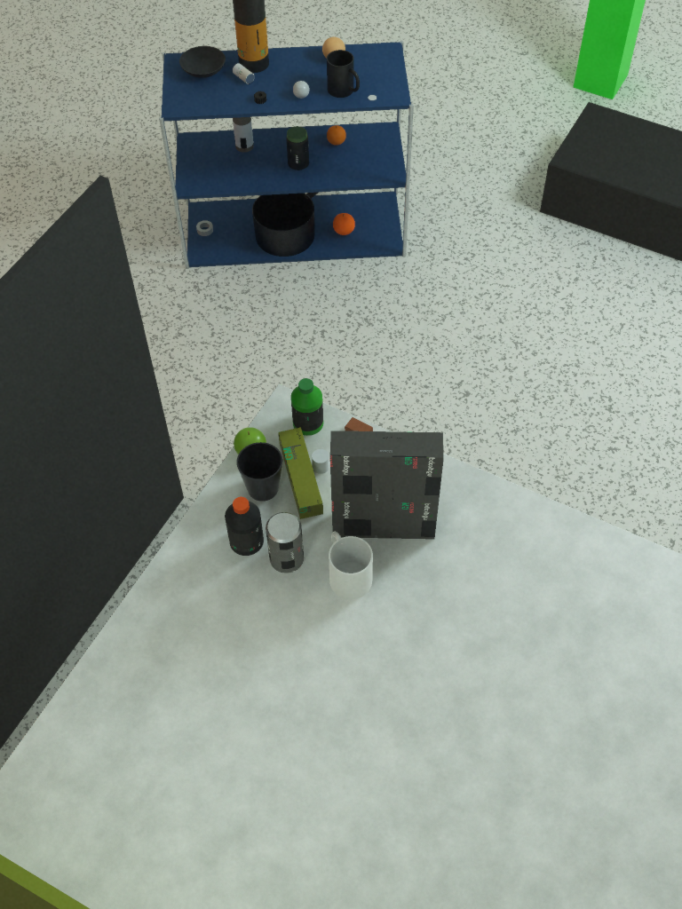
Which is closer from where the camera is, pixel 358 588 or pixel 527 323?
pixel 358 588

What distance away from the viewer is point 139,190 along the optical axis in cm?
382.5

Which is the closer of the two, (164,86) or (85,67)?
(164,86)

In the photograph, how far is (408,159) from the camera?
329.9cm

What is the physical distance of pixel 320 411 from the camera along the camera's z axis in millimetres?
2278

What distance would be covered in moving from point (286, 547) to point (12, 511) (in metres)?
0.65

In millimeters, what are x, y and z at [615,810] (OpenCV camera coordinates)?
(460, 597, 1874)

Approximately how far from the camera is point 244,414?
327.5 cm

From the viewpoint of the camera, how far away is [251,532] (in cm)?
209.8

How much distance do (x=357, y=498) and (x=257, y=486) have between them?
0.22m

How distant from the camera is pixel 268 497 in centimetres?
222.4

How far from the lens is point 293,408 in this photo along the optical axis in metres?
2.27

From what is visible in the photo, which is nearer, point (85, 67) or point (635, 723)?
point (635, 723)

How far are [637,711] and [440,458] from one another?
566mm

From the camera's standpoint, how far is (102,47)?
4283 millimetres

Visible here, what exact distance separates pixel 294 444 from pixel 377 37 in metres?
2.59

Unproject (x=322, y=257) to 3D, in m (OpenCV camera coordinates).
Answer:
(-0.059, -0.635, 3.617)
